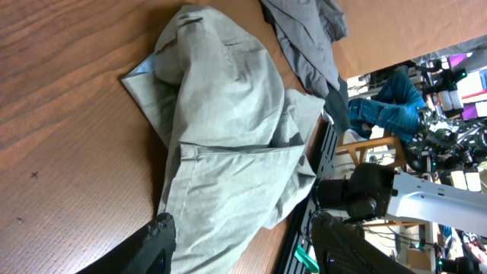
[request] How far ahead of your fingertips is the cloth at (x=233, y=124), counting only the way the gripper faces?
[reply] 210 millimeters
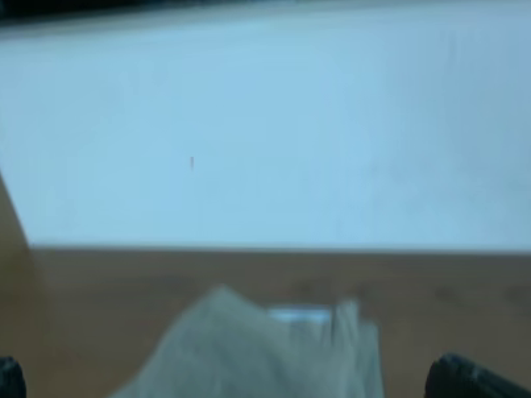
[request] How far ahead of your fingertips is the cloth at (x=254, y=389), counting only the way the gripper faces?
[reply] 263 millimeters
